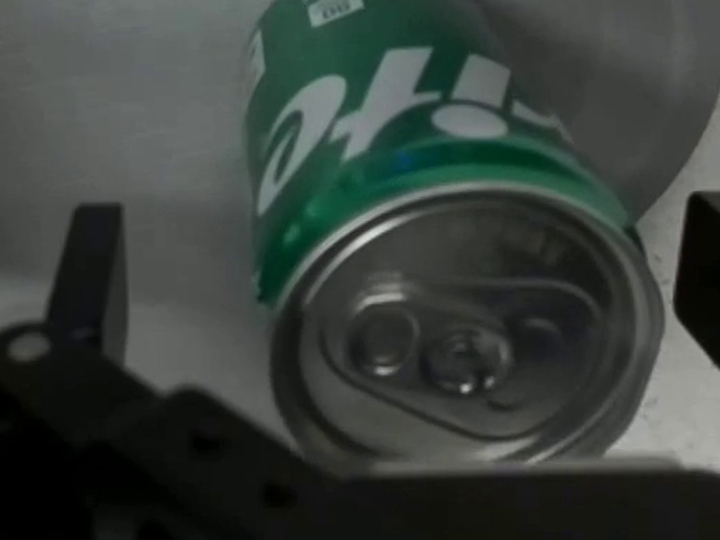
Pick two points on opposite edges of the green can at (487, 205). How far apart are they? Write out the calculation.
True span ≈ 5.0 cm
Edges: (253, 224), (616, 195)
Span in the image = √((616 - 253)² + (224 - 195)²) = 364 px
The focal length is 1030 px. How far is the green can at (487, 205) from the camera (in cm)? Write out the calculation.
Distance = focal length · true span / span in the image = 1030 · 5.0 / 364 = 14.1 cm
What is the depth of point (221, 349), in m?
0.269
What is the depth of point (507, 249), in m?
0.136
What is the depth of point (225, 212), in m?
0.252
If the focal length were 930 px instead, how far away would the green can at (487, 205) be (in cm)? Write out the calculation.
Distance = focal length · true span / span in the image = 930 · 5.0 / 364 = 12.8 cm
